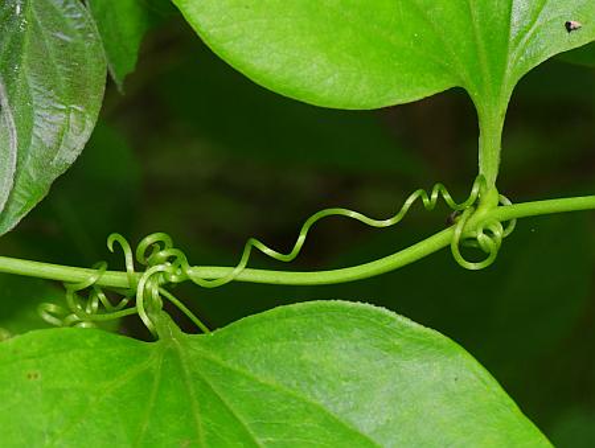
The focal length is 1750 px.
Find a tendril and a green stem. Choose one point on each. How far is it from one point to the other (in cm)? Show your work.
Tendril: pixel (396, 218), depth: about 27.4 cm
Green stem: pixel (491, 142), depth: about 27.7 cm
Difference across the image: about 1.9 cm
Depth difference = 27.7 - 27.4 = 0.3 cm
Total distance = sqrt(difference across the image^2 + depth difference^2) = sqrt(1.9^2 + 0.3^2) = 1.9 cm
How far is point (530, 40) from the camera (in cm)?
27.9
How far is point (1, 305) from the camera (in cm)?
31.3
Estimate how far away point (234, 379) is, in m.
0.26
